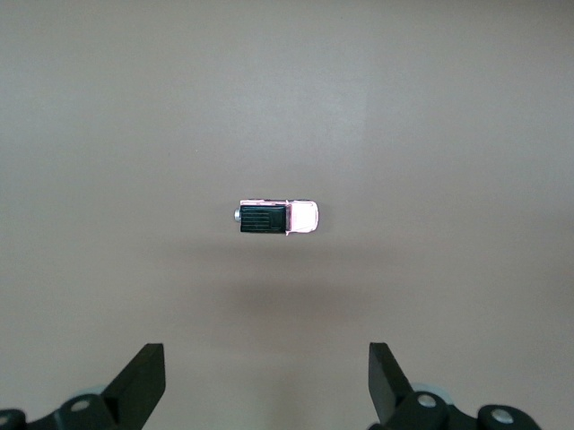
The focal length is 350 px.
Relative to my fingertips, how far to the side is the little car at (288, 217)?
0.7 centimeters right
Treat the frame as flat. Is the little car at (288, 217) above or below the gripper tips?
above
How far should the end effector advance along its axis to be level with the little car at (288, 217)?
~38.2 centimeters
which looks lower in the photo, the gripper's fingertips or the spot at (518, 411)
the spot at (518, 411)
